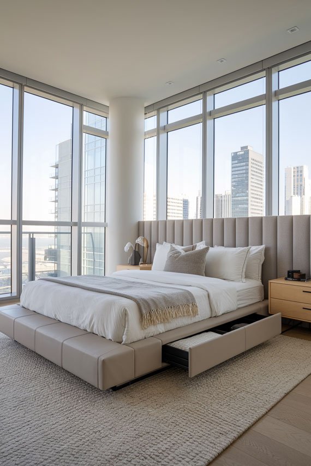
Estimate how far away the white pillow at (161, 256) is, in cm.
447.1
